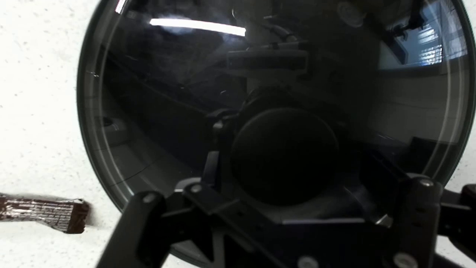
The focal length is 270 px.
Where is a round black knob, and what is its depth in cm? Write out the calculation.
Pixel: (284, 156)
Endpoints: (259, 199), (307, 111)
Span in pixels = √((307 - 259)² + (199 - 111)²) = 100 px
Real span ≈ 5.4 cm
Distance from the camera = focal length × real span / span in pixels = 270 × 5.4 / 100 = 14.6 cm
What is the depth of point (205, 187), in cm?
11.4
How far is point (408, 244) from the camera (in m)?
0.075
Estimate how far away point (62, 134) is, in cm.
26.7
